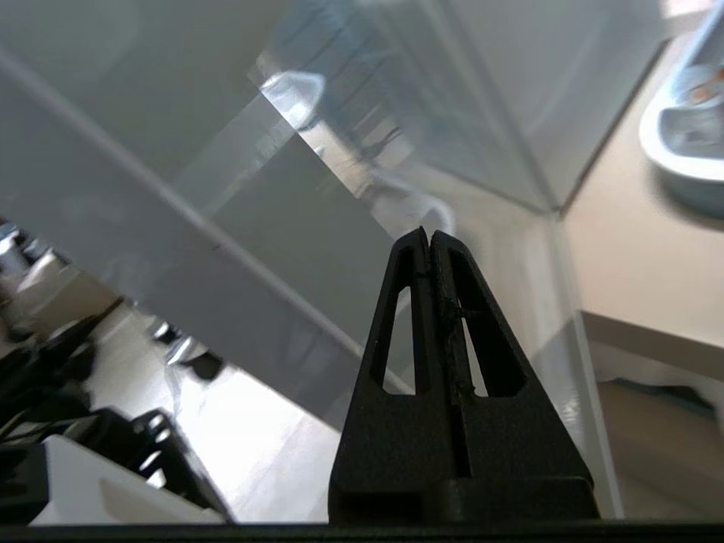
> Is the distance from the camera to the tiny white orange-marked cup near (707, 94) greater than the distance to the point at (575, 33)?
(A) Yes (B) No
B
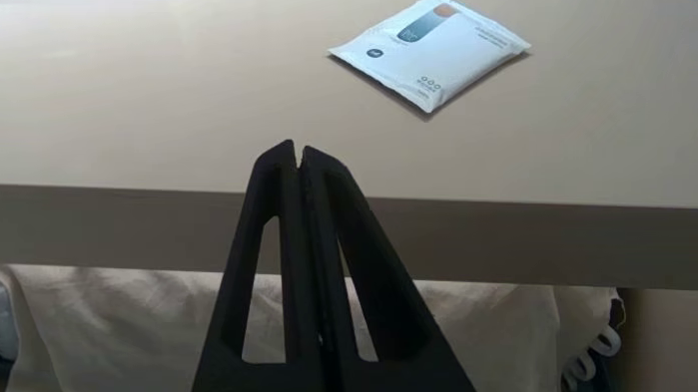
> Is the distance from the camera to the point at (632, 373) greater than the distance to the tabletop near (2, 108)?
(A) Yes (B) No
A
